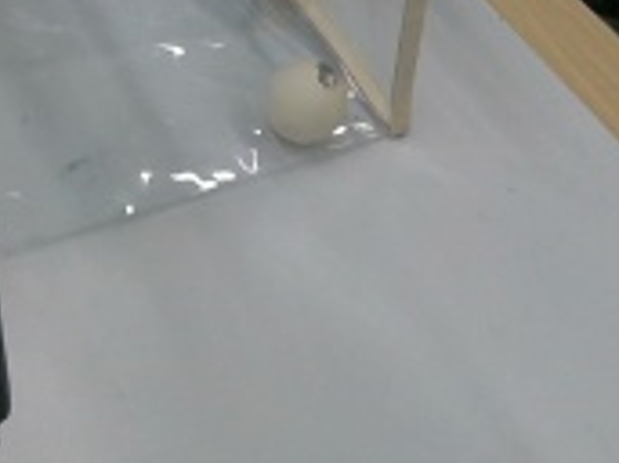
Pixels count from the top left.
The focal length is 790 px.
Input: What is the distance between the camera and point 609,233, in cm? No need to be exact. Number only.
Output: 39
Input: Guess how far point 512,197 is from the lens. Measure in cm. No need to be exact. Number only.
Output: 39
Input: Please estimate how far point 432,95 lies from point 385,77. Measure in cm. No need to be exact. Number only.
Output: 3
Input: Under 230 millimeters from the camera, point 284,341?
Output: No.
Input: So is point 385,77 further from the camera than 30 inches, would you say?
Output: No.
